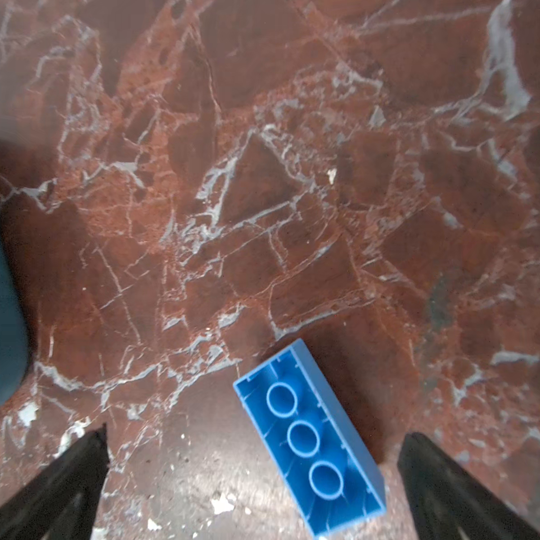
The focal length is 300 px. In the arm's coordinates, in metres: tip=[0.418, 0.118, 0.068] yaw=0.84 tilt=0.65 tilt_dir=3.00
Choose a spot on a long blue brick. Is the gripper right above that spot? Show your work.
Long blue brick: pixel (330, 473)
Where the gripper would land: (279, 406)
Error right in the image ≈ 0.019 m
Error up in the image ≈ -0.024 m
Image right, in the arm's axes = (cos(yaw), sin(yaw)) = (cos(0.84), sin(0.84)) = (0.667, 0.745)
Image up, in the arm's axes = (-sin(yaw), cos(yaw)) = (-0.745, 0.667)
Move = error right × image right + error up × image up = 0.019 × (0.667, 0.745) + (-0.024) × (-0.745, 0.667) = (0.031, -0.002) m
Goal = tip + move = (0.418, 0.118) + (0.031, -0.002) = (0.449, 0.116) m
Length of the move = √(0.031² + (-0.002)²) = 0.031 m
Lined up (within 0.02 m)? 0.031 ≥ 0.02, so no
